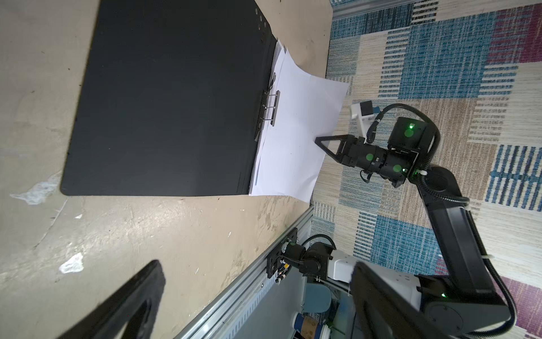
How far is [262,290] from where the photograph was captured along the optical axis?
0.511 metres

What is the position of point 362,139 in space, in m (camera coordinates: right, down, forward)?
(0.229, -0.053, 0.432)

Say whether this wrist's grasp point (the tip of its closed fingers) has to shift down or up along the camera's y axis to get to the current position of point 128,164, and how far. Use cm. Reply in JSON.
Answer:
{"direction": "up", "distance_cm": 5.0}

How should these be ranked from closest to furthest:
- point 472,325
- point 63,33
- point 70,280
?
point 63,33
point 70,280
point 472,325

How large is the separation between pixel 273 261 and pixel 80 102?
513 millimetres

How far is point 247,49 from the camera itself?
0.320m

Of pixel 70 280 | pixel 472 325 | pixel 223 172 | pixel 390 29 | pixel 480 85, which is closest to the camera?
pixel 70 280

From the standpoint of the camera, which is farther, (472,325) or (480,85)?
(480,85)

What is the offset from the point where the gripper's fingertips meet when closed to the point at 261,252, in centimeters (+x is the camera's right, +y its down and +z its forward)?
(-0.2, 15.9, 38.7)

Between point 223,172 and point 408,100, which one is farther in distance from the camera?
point 408,100

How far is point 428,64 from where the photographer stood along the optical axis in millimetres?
612

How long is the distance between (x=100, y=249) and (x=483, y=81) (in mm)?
939

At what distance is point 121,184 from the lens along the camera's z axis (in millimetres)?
194

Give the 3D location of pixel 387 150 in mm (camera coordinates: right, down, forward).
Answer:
(285, -29, 430)

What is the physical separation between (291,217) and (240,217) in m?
0.287

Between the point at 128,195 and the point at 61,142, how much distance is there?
7.1cm

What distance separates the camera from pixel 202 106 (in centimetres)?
26.1

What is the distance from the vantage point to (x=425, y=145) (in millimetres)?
391

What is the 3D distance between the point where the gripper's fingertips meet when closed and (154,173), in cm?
18.1

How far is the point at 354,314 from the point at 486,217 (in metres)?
1.019

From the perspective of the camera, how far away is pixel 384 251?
73.0 cm

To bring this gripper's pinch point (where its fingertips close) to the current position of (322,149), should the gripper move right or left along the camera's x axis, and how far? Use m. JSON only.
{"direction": "right", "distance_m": 0.153}

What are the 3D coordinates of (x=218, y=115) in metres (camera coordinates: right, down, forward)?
(-0.067, -0.069, 0.287)

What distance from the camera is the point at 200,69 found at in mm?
250

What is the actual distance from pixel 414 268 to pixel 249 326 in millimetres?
619

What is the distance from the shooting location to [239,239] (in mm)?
391

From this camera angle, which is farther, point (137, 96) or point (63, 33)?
point (137, 96)
